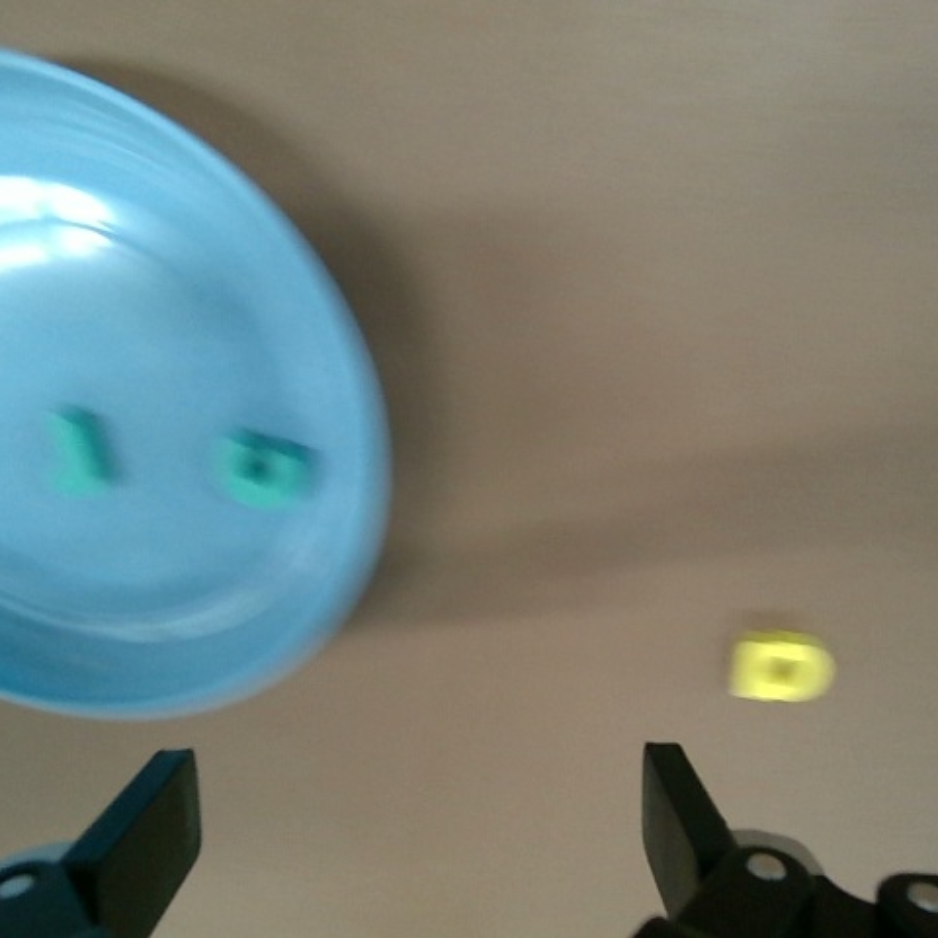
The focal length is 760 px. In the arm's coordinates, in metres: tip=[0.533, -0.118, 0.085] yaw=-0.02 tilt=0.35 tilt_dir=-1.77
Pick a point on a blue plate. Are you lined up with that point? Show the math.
Blue plate: pixel (118, 454)
Spot straight below the gripper: (458, 548)
Gap right in the image ≈ -0.106 m
Gap up in the image ≈ 0.036 m
Image right, in the arm's axes = (cos(yaw), sin(yaw)) = (cos(-0.02), sin(-0.02)) = (1.000, -0.020)
Image up, in the arm's axes = (-sin(yaw), cos(yaw)) = (0.020, 1.000)
Move = gap right * image right + gap up * image up = -0.106 * (1.000, -0.020) + 0.036 * (0.020, 1.000) = (-0.105, 0.038) m
New position = tip + move = (0.533, -0.118) + (-0.105, 0.038) = (0.428, -0.080) m
Length of the move = sqrt((-0.105)^2 + 0.038^2) = 0.112 m
Lined up (within 0.02 m)? 0.112 >= 0.02, so no
